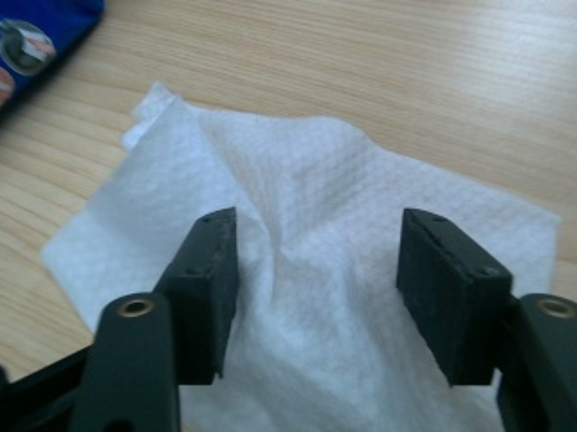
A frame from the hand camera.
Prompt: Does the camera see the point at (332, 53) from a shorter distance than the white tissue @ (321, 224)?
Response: no

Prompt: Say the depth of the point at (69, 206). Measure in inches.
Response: I'd say 5.1 inches.

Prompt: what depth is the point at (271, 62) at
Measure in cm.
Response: That's 15.3 centimeters.

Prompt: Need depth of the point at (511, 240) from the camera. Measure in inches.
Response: I'd estimate 4.2 inches.

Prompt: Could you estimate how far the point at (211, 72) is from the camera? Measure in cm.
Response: About 15.3 centimeters.

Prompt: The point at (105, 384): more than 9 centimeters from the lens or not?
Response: no

